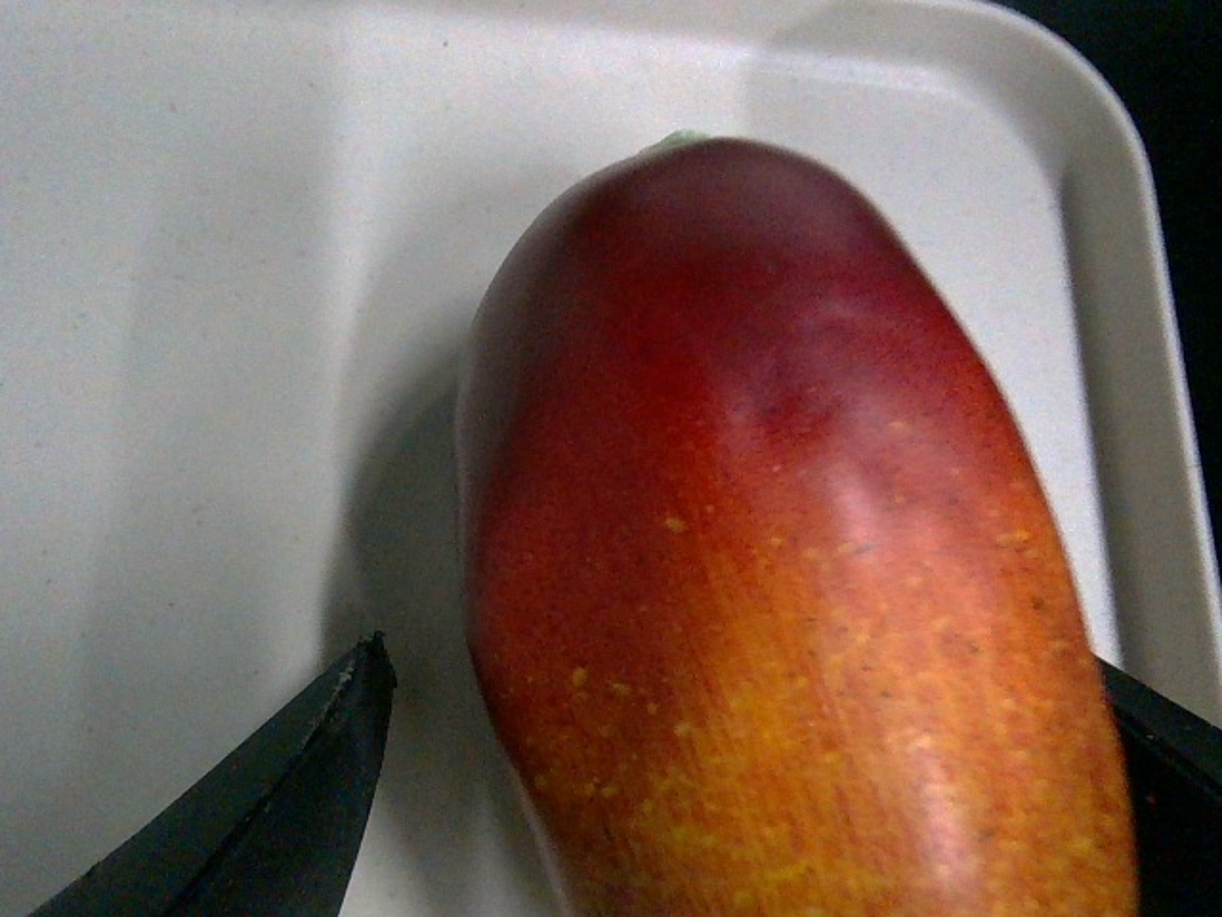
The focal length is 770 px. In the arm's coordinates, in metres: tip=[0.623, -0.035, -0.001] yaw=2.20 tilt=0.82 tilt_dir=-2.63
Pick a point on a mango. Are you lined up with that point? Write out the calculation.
Mango: at (783, 554)
Where the gripper would land if it went straight down: (696, 648)
Offset right in the picture ≈ -0.001 m
Offset up in the picture ≈ 0.005 m
Picture right, in the arm's axes = (cos(yaw), sin(yaw)) = (cos(2.20), sin(2.20)) = (-0.589, 0.808)
Picture up, in the arm's axes = (-sin(yaw), cos(yaw)) = (-0.808, -0.589)
Move = offset right × picture right + offset up × picture up = -0.001 × (-0.589, 0.808) + 0.005 × (-0.808, -0.589) = (-0.003, -0.004) m
Goal = tip + move = (0.623, -0.035) + (-0.003, -0.004) = (0.620, -0.039) m
Distance to move = √((-0.003)² + (-0.004)²) = 0.005 m
Lined up (within 0.02 m)? 0.005 < 0.02, so yes
